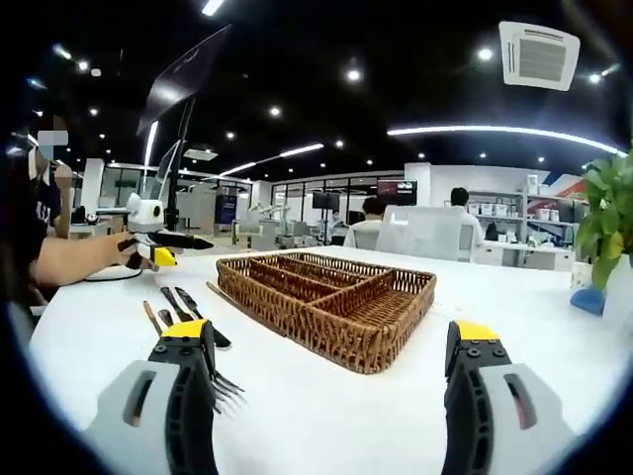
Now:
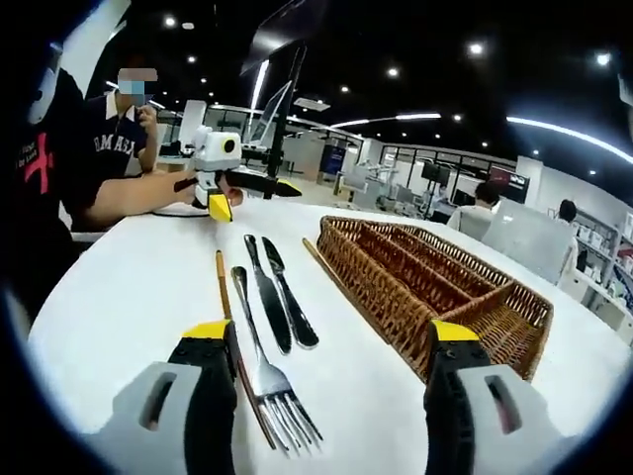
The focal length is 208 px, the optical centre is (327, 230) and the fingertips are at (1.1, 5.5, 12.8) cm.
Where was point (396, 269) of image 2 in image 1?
[283, 287]
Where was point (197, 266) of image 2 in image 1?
[132, 315]
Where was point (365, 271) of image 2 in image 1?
[257, 293]
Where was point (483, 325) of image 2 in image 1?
[368, 308]
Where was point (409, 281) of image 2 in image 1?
[295, 292]
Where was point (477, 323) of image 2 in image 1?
[361, 308]
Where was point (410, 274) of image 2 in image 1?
[294, 287]
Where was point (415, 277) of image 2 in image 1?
[298, 288]
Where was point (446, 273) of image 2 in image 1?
[328, 280]
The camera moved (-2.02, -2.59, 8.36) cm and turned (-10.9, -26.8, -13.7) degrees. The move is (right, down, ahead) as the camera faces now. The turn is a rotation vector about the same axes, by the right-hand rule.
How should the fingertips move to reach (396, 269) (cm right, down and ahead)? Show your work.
In image 1: (283, 287)
Lens distortion: small
Without the rotation = (283, 287) rotated by (10.9, 26.8, 13.7) degrees = (374, 246)
Disparity in y = 246 − 269 = -23 px
Pixels from centre = 246 − 230 = 16 px
Depth = (focal length × move down − pixels from centre × move ahead) / disparity = (208 × (-2.59) − 16 × 8.36) / (-23) = (-538.72 − 133.76) / (-23) = -672.48 / (-23) = 29.2 cm
Right of the camera ≈ 10.2 cm
Down from the camera ≈ 5.8 cm
Offset = (right, down, depth) − fingertips = (10.2, 5.8, 29.2) − (1.1, 5.5, 12.8) = (9.1, 0.3, 16.4) cm
Between the fingers? no
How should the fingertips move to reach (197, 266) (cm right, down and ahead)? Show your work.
In image 1: (132, 315)
Lens distortion: too large to triangulate
Estimated depth ≈ 21.3 cm
Right of the camera ≈ -15.7 cm
Down from the camera ≈ 4.4 cm
Offset = (right, down, depth) − fingertips = (-15.7, 4.4, 21.3) − (1.1, 5.5, 12.8) = (-16.8, -1.1, 8.5) cm
Between the fingers? no
